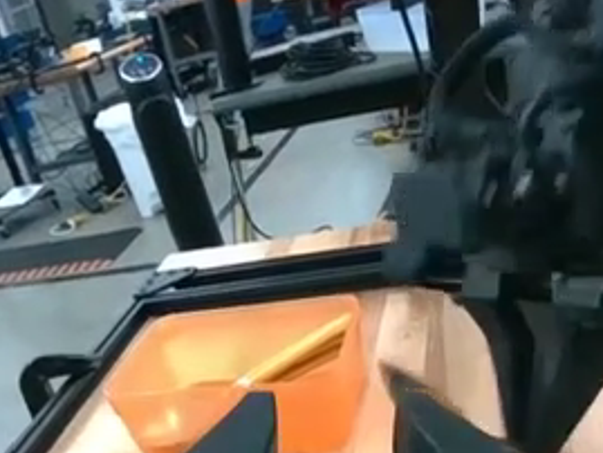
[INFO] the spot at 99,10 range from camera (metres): 5.493
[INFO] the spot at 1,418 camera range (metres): 2.404
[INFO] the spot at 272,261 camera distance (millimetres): 835
